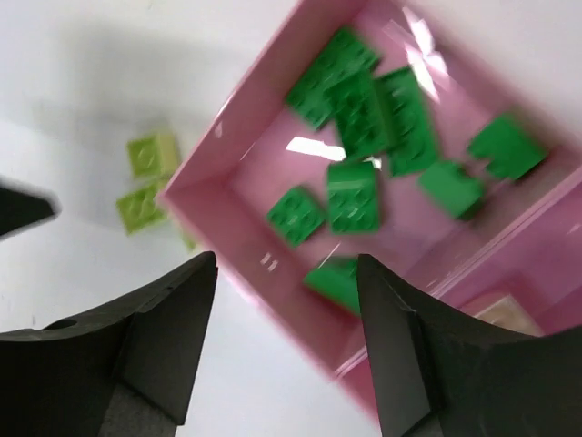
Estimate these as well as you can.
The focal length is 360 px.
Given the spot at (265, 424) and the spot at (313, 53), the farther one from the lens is the spot at (265, 424).
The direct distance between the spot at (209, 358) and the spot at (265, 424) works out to 0.075m.
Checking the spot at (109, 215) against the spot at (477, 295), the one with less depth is the spot at (477, 295).
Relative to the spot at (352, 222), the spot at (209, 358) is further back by 0.080m.
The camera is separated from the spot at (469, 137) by 0.221m.
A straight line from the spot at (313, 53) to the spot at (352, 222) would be 0.110m long.
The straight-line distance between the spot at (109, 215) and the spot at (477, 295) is 0.307m.
